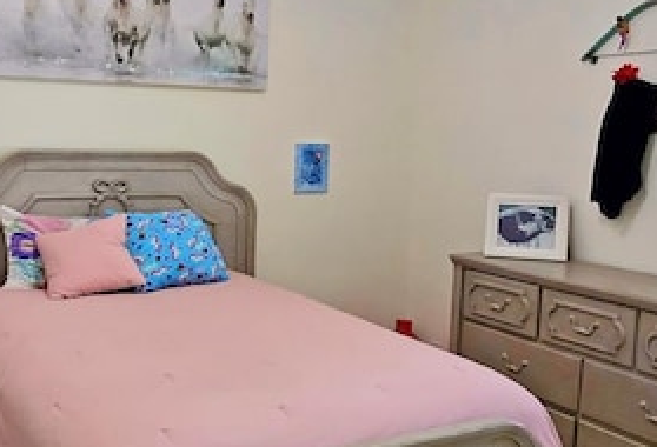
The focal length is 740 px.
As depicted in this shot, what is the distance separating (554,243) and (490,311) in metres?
0.41

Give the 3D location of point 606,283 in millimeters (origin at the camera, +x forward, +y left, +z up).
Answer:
(2772, -932, -208)

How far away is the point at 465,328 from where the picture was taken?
3190 millimetres

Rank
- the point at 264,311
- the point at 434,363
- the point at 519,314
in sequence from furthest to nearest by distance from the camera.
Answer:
the point at 519,314
the point at 264,311
the point at 434,363

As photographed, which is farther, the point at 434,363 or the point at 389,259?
the point at 389,259

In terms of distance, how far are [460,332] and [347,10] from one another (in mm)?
1600

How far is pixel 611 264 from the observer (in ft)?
10.2

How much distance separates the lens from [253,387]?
1.71 m

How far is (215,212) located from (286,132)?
21.4 inches

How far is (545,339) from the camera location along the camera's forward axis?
9.43 ft

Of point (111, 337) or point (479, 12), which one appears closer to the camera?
point (111, 337)

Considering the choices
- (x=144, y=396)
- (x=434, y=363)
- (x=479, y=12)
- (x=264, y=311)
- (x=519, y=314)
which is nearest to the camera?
(x=144, y=396)

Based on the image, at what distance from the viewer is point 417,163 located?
3.94m

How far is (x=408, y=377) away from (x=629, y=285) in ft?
4.00

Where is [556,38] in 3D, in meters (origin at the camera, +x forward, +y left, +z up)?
(3.30, -0.92, 0.77)

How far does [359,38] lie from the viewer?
3.69m

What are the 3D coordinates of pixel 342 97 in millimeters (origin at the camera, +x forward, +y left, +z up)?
(3662, -48, 613)

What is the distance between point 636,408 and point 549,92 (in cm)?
137

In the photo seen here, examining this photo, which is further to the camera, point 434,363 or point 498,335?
point 498,335

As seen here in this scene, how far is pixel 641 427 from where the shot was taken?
260 centimetres

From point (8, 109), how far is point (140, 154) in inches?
22.2

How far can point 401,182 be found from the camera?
395cm

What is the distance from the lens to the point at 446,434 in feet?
5.49
